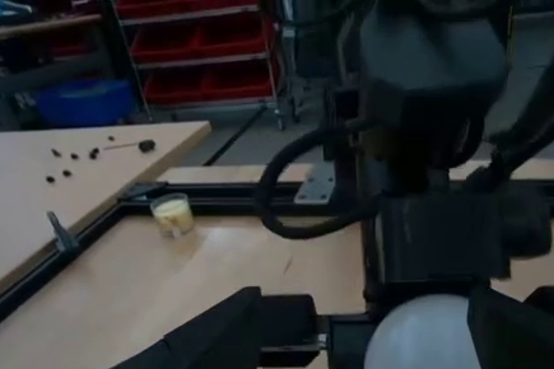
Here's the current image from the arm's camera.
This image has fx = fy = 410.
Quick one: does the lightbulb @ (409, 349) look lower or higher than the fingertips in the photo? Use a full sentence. The lightbulb @ (409, 349) is lower in the photo.
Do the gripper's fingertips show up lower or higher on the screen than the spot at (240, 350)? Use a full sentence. The gripper's fingertips are higher in the image.
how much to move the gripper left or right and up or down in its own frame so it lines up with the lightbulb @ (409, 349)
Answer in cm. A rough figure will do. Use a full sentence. In the end effector's frame, pointing the fingers straight at the lightbulb @ (409, 349) calls for a shift of 2 centimeters right and 3 centimeters down.
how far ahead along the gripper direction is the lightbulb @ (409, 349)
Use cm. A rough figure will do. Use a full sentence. Moving straight along its axis, the tool tip reaches the level of the lightbulb @ (409, 349) after 3 centimeters.
